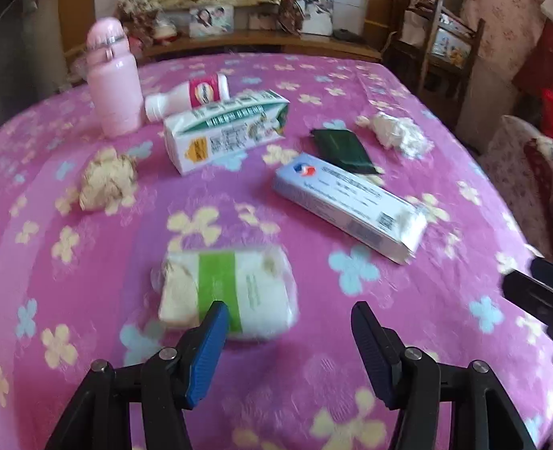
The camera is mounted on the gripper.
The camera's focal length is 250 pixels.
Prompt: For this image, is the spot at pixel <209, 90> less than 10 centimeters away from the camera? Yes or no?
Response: No.

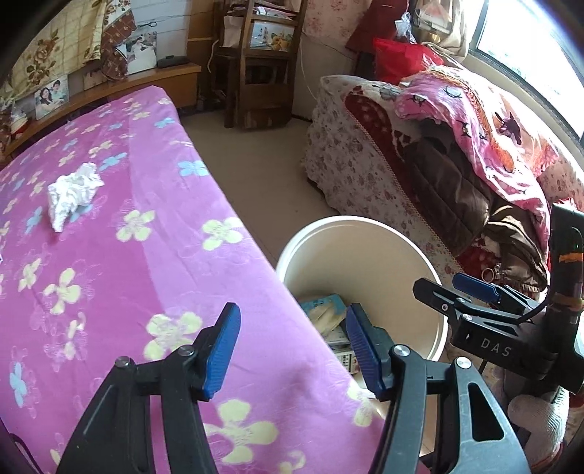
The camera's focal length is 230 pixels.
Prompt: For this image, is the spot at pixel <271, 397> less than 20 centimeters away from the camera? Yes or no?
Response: Yes.

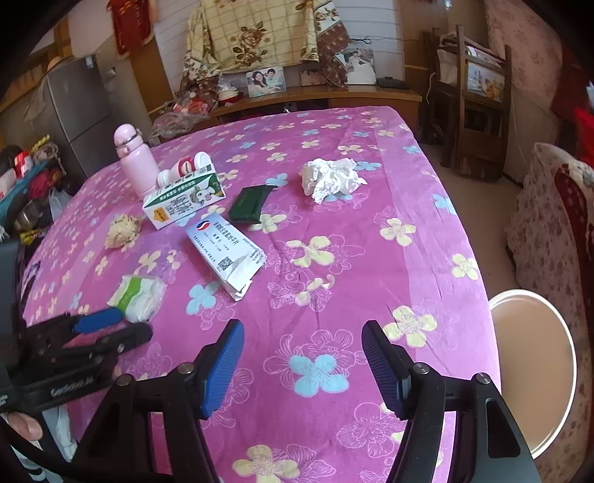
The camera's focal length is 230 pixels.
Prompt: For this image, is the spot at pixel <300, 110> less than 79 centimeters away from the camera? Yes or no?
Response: No.

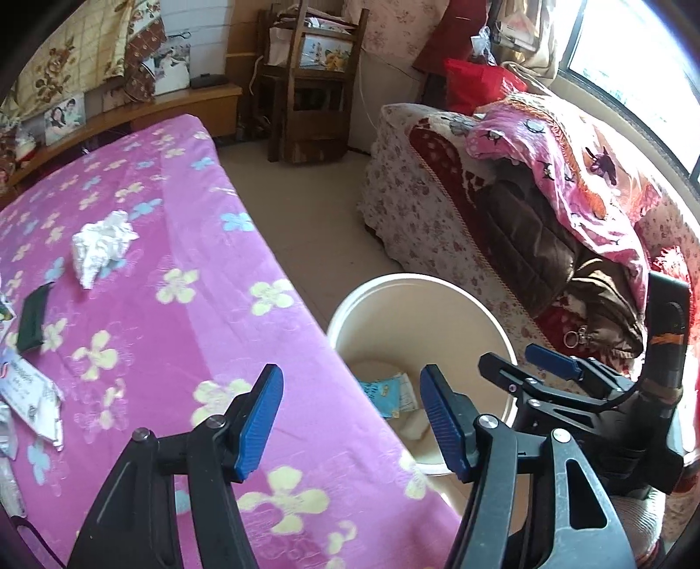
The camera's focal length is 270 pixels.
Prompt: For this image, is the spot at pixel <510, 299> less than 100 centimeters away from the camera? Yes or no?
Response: Yes.

